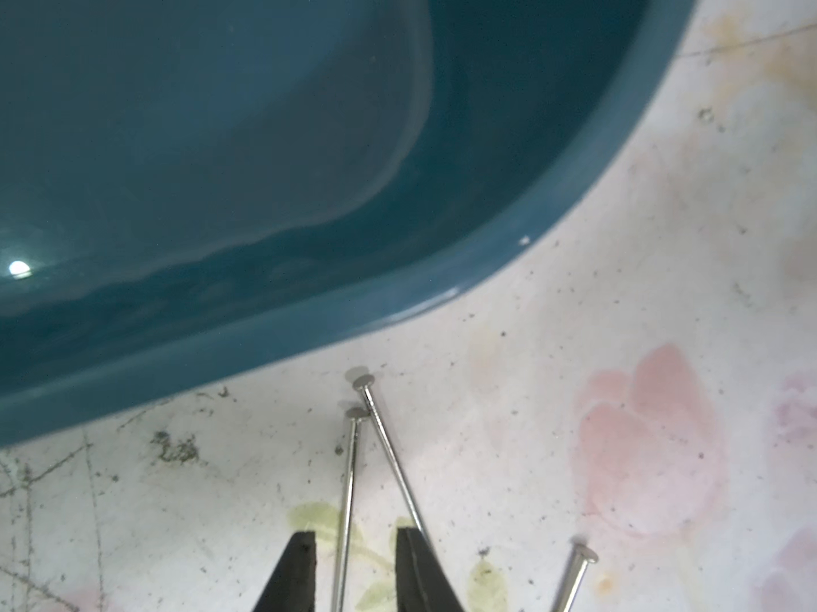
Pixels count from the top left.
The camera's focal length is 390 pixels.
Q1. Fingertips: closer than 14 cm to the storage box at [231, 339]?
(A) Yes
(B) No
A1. (A)

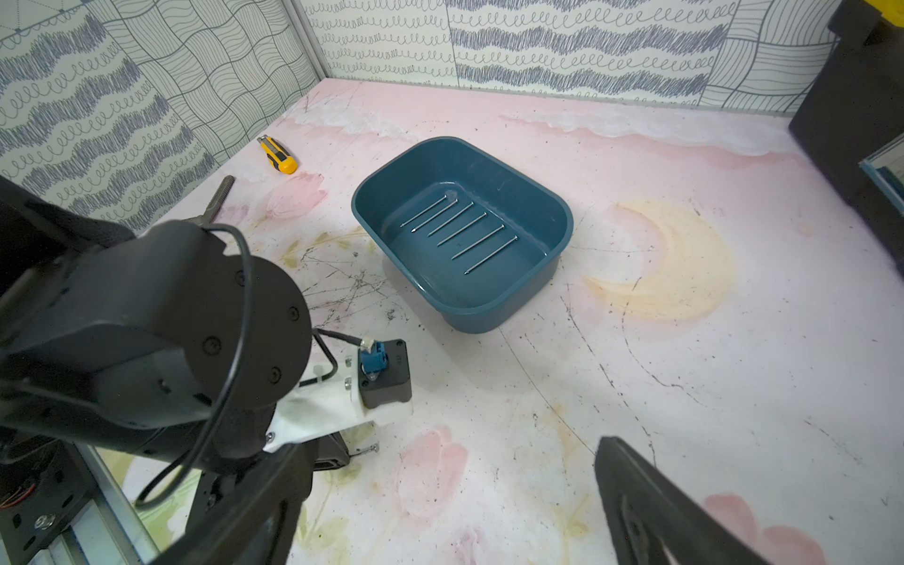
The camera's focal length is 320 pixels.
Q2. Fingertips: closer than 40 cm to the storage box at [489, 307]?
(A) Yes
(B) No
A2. (A)

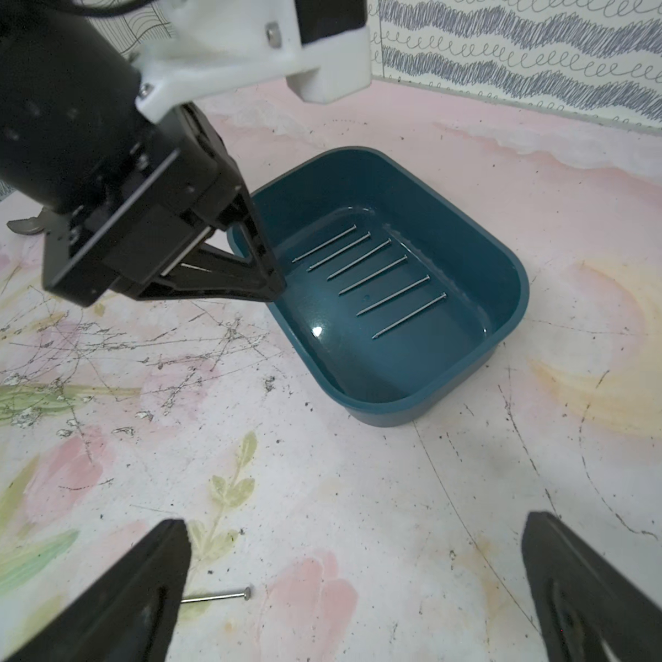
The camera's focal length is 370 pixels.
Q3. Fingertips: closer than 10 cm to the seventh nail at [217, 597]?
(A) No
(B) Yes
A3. (A)

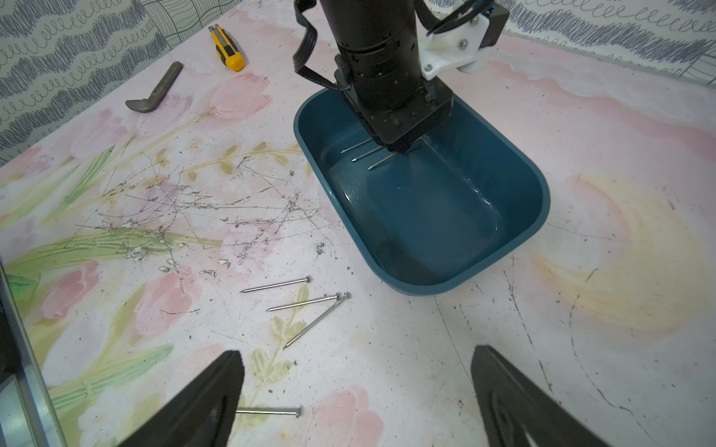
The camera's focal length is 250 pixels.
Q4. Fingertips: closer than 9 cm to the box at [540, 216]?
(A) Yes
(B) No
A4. (B)

